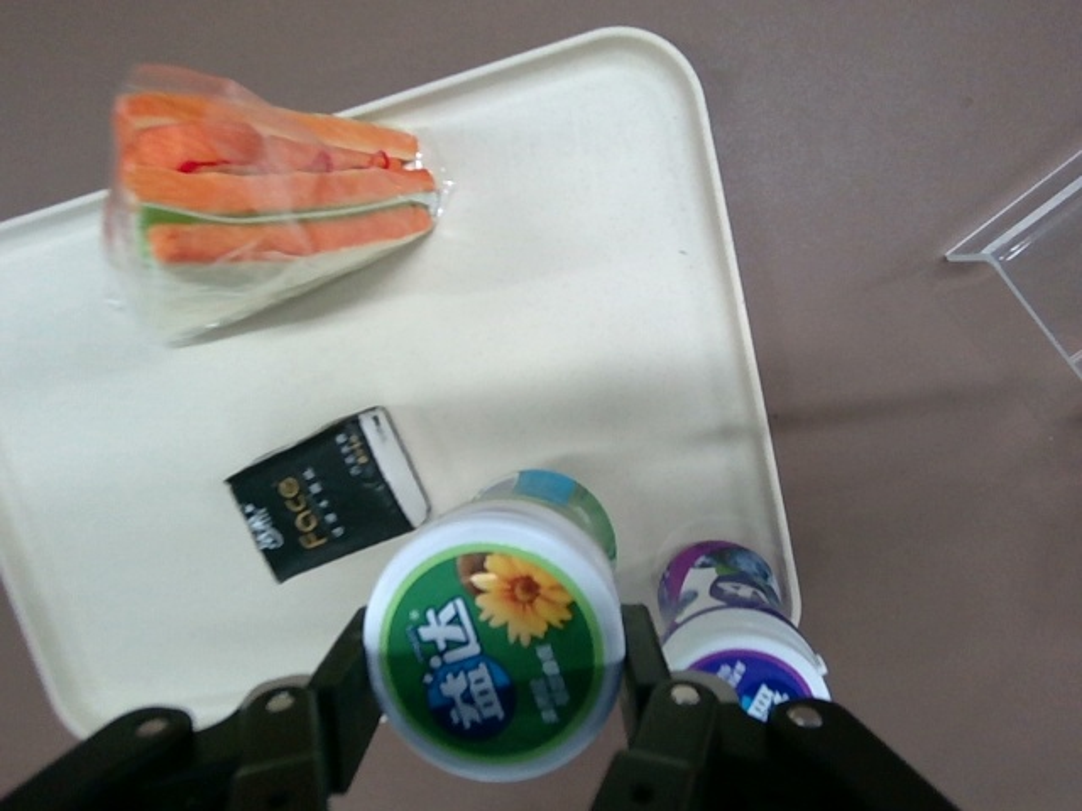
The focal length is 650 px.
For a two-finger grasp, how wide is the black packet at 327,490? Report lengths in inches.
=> 2.0 inches.
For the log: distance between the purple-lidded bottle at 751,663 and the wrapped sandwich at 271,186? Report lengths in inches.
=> 8.3 inches.
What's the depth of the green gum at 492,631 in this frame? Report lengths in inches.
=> 5.1 inches.
